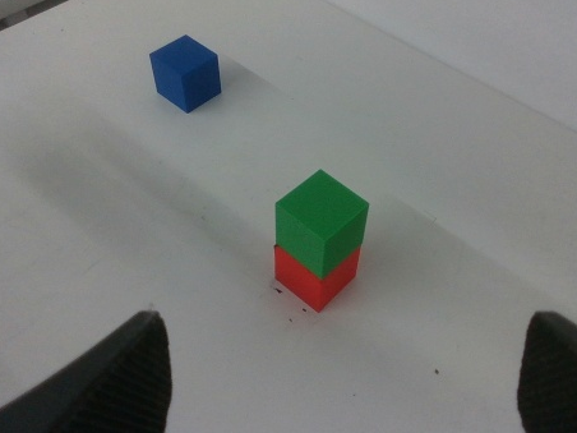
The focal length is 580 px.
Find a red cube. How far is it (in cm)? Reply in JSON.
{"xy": [317, 281], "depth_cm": 44.9}
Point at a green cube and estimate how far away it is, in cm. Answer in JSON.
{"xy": [321, 220], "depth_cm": 40.8}
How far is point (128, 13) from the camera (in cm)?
74.9
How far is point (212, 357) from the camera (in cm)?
45.6
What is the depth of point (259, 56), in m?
0.712
